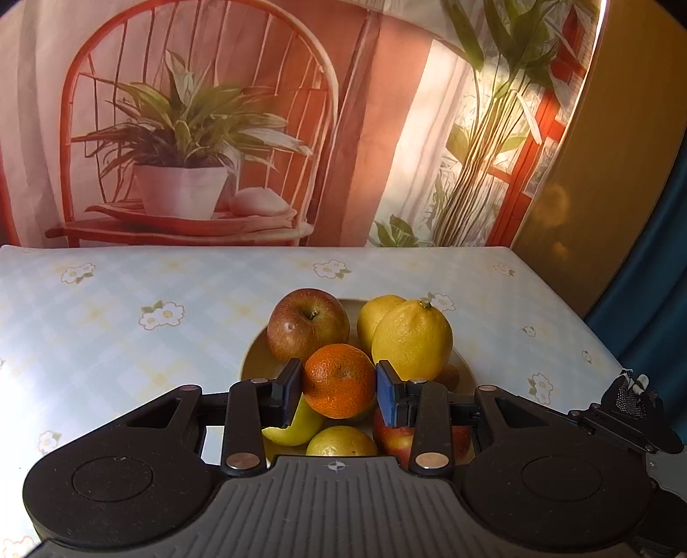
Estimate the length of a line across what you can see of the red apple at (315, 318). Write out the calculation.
True size ≈ 6.2 cm
Edge pixels: (267, 343), (342, 305)
Size in the image = √((342 - 267)² + (343 - 305)²) = 84 px
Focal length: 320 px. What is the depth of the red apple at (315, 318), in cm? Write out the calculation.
Distance = focal length × true size / size in the image = 320 × 6.2 / 84 = 23.6 cm
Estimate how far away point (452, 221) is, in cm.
60.6
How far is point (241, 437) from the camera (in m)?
0.07
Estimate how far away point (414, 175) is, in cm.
51.6
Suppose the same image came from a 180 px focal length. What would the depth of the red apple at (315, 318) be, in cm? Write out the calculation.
Distance = focal length × true size / size in the image = 180 × 6.2 / 84 = 13.3 cm
